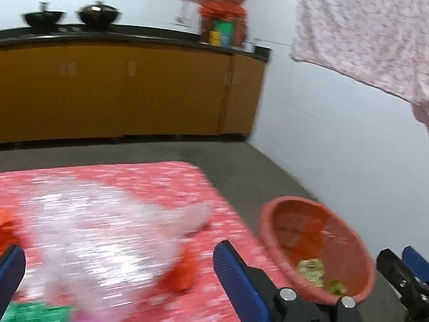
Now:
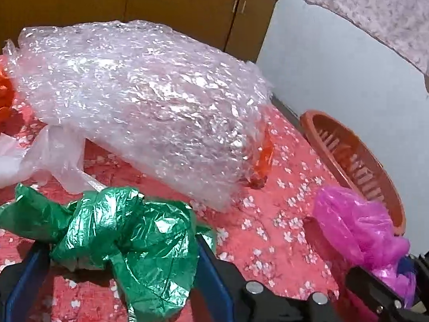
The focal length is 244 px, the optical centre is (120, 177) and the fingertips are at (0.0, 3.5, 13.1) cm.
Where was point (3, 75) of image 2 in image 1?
[8, 217]
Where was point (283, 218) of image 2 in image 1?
[201, 315]
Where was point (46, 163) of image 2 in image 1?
[35, 285]
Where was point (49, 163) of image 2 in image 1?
[37, 286]
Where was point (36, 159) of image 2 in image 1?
[30, 282]
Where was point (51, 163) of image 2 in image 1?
[38, 286]
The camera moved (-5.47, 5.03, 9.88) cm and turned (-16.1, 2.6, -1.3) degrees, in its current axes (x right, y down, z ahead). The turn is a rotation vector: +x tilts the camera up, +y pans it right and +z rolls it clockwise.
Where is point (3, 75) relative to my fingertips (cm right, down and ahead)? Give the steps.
Match in image 1: (8, 217)
Lens distortion: too large to triangulate
Depth ≈ 16.4 cm
Right of the camera ≈ -9.2 cm
Down from the camera ≈ -8.0 cm
Offset = (right, down, depth) - fingertips = (-9.2, -8.0, 16.4) - (0.0, 3.5, 13.1) = (-9.2, -11.5, 3.3) cm
Would closing now pinch that exact spot? no
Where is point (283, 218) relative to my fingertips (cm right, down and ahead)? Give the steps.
Match in image 1: (201, 315)
Lens distortion: too large to triangulate
Depth ≈ 15.9 cm
Right of the camera ≈ 12.9 cm
Down from the camera ≈ 3.2 cm
Offset = (right, down, depth) - fingertips = (12.9, 3.2, 15.9) - (0.0, 3.5, 13.1) = (12.9, -0.3, 2.8) cm
Would closing now pinch that exact spot? no
